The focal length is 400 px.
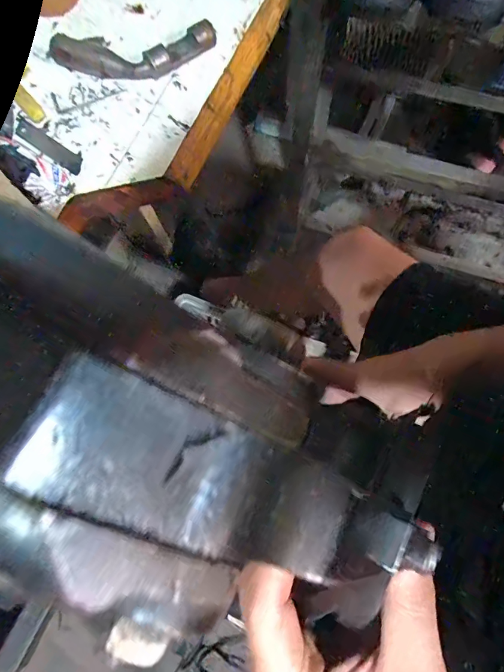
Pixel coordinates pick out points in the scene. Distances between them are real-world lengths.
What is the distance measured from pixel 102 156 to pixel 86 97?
0.248 ft

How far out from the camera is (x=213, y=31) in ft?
1.335

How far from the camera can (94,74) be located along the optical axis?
0.407 meters

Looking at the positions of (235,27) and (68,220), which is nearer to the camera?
(68,220)

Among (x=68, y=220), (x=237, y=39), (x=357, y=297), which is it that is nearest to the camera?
(x=68, y=220)

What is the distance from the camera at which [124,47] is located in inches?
16.51

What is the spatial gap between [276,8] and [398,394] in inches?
17.45

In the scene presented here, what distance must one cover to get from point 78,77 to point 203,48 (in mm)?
133

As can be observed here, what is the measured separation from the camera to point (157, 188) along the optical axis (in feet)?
1.274

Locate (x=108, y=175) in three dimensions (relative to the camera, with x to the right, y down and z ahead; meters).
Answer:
(-0.137, -0.153, 0.380)

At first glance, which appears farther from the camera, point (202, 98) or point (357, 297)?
point (357, 297)

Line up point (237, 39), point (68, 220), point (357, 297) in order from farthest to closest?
1. point (357, 297)
2. point (237, 39)
3. point (68, 220)

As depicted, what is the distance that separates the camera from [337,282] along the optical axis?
1.863 feet

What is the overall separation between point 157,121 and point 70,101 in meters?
0.095

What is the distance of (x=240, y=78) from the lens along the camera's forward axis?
424mm

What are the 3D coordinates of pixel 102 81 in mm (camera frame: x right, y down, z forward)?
(-154, -262, 410)

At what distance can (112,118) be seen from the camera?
1.308ft

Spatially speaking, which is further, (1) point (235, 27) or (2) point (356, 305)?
(2) point (356, 305)

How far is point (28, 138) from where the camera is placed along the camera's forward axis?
0.391m

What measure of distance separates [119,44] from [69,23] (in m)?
0.067

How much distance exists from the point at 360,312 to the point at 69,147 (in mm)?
409

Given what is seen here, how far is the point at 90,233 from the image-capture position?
15.30 inches

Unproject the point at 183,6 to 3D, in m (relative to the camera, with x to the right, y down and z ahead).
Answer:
(-0.074, -0.356, 0.432)
